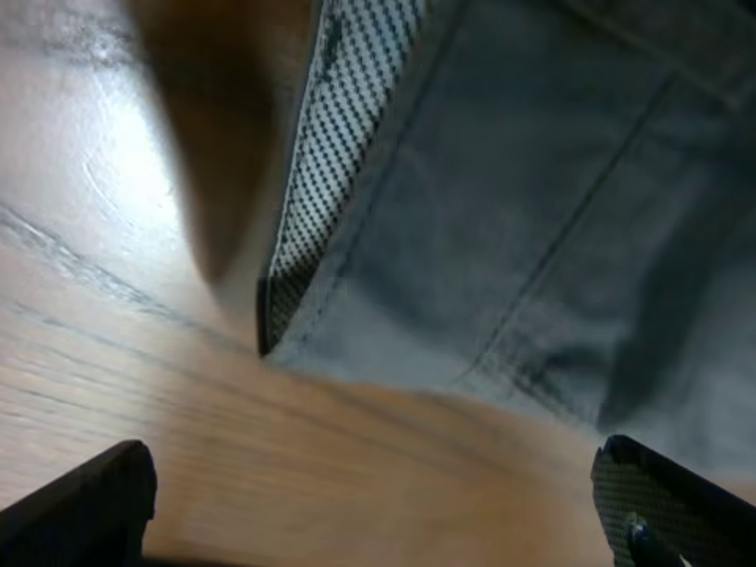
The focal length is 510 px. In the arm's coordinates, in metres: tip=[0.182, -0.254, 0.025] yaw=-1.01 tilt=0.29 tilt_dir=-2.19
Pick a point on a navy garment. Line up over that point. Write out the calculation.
Navy garment: at (597, 265)
Going straight down, the gripper lands at: (354, 320)
Offset right in the picture ≈ 0.047 m
Offset up in the picture ≈ 0.025 m
Picture right, in the arm's axes = (cos(yaw), sin(yaw)) = (cos(-1.01), sin(-1.01)) = (0.532, -0.847)
Picture up, in the arm's axes = (-sin(yaw), cos(yaw)) = (0.847, 0.532)
Move = offset right * picture right + offset up * picture up = 0.047 * (0.532, -0.847) + 0.025 * (0.847, 0.532) = (0.046, -0.027) m
Goal = tip + move = (0.182, -0.254) + (0.046, -0.027) = (0.228, -0.281) m
Distance to move = sqrt(0.046^2 + (-0.027)^2) = 0.053 m
Lined up before the move (within 0.02 m)? 0.053 >= 0.02, so no
